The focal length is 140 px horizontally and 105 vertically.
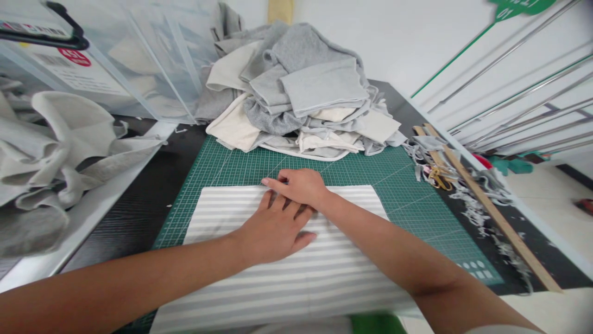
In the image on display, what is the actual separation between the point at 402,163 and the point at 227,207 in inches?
19.83

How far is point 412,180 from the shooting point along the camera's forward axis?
0.397 metres

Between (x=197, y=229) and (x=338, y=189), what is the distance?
0.291 meters

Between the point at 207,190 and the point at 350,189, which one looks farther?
the point at 350,189

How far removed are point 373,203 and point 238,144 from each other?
1.182 ft

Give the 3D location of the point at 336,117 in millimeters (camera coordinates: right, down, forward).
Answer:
(101, -149, 334)

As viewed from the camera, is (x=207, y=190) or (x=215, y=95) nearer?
(x=207, y=190)

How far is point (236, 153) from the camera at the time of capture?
0.352 m

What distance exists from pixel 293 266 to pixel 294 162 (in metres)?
0.259

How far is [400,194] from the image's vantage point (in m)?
0.358

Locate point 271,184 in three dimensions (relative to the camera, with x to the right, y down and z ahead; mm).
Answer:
(-40, 45, 265)

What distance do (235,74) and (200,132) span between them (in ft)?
0.684

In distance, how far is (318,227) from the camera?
0.267 meters

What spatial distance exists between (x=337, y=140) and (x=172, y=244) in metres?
0.431

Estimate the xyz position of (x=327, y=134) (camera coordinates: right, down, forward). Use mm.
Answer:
(88, -107, 369)

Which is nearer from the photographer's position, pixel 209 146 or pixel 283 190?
pixel 283 190

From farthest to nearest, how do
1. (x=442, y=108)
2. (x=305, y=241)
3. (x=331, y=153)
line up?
(x=442, y=108), (x=331, y=153), (x=305, y=241)

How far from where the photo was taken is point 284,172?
0.275 m

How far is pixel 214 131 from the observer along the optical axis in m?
0.342

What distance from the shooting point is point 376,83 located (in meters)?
0.907

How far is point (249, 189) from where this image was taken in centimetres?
29.4

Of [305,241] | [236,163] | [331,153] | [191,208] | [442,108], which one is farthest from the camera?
[442,108]

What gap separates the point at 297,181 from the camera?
253 mm
